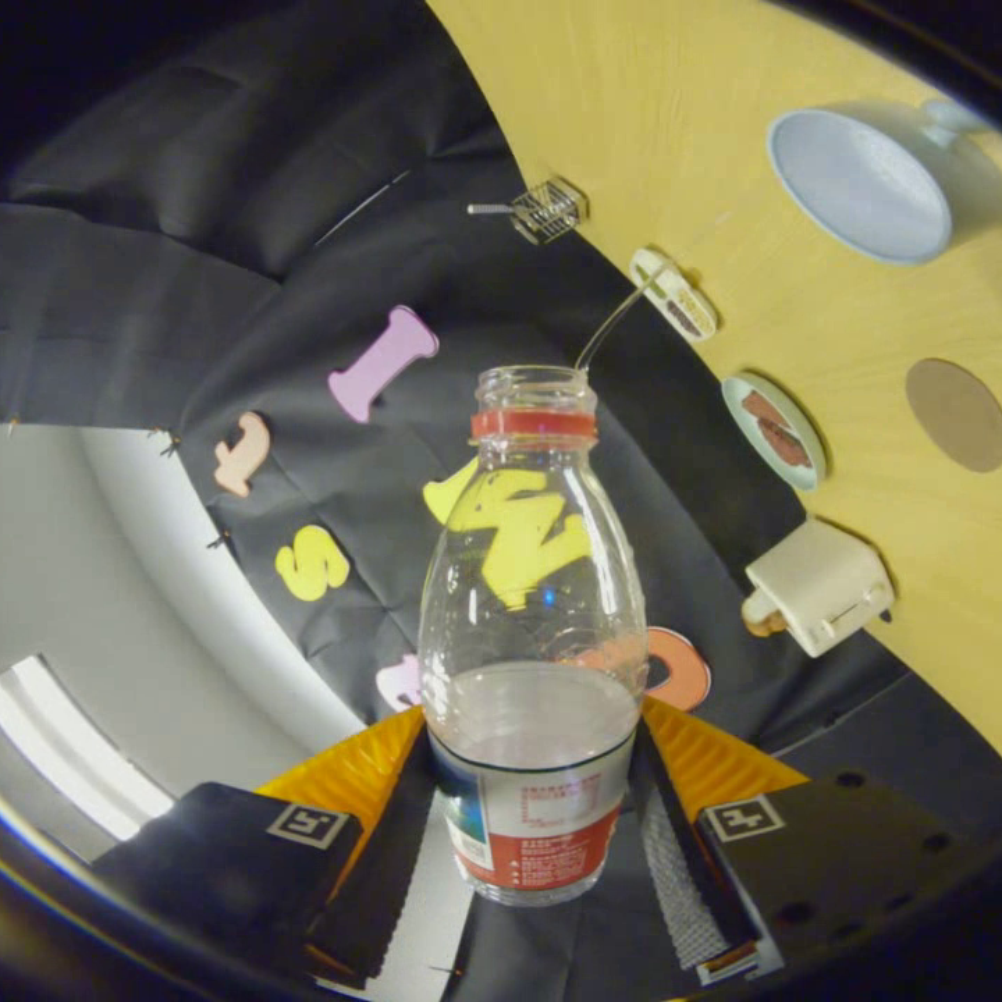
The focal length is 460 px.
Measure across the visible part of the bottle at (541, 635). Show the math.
Actual size ≈ 5.5 cm
Edge pixels: (419, 635), (646, 635)
Size in pixels = 646 - 419 = 227 px
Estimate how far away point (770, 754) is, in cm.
87.8
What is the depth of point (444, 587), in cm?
10.3
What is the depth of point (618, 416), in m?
0.797
